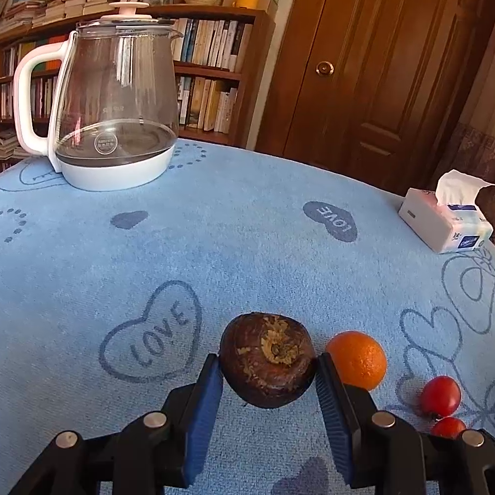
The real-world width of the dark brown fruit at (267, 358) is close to 0.038 m.
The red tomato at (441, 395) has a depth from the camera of 0.168 m.
